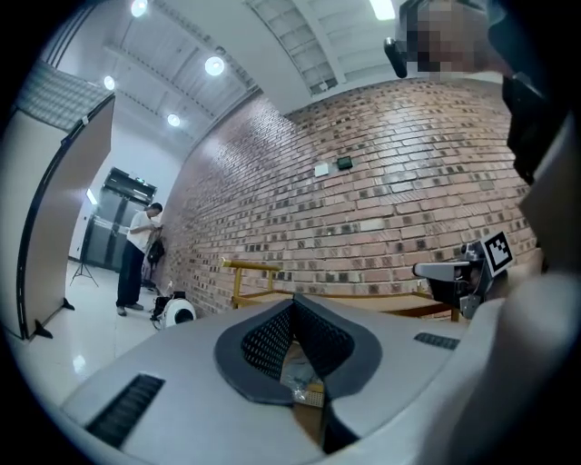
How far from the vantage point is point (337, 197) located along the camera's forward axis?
2.464 feet

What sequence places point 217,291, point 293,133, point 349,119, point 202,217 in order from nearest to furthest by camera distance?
point 349,119
point 217,291
point 293,133
point 202,217

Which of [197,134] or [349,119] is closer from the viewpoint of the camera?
[349,119]

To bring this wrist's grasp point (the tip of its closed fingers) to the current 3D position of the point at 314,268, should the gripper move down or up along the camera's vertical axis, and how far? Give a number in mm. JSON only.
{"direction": "down", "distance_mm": 152}

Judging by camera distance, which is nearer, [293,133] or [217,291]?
[217,291]

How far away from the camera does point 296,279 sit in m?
0.729

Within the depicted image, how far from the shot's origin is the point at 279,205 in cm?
95.6

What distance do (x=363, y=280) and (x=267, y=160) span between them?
48.69 inches

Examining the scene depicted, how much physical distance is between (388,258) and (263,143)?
5.084 ft

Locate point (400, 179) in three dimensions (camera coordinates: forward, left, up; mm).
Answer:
(591, -575, 265)

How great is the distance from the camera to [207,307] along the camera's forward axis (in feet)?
3.420

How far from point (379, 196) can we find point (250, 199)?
38.50 inches

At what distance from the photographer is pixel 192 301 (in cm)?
120.5

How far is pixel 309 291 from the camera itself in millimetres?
673

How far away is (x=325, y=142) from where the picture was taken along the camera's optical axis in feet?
3.022

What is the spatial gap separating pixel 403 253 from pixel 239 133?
263.5cm

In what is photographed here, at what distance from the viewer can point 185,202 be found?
2285 mm

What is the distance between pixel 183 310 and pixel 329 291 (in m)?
1.266

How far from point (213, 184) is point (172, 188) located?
422.6 centimetres

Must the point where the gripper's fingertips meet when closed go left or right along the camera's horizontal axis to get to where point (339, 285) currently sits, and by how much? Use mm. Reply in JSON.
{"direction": "right", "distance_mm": 216}

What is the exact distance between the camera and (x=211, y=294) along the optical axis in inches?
41.84

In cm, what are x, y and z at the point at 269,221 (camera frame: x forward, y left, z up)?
(95.9, 16.3, 5.8)

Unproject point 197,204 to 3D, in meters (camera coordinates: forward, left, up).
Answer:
(1.835, 1.445, 0.375)

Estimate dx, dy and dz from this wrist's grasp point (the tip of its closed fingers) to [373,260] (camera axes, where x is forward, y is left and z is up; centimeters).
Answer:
(45.8, -36.5, -8.8)

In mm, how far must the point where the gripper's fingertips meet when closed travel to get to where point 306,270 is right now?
633

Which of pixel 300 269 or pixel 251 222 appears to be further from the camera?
pixel 251 222

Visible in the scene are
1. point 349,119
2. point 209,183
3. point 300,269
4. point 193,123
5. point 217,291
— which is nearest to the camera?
point 300,269
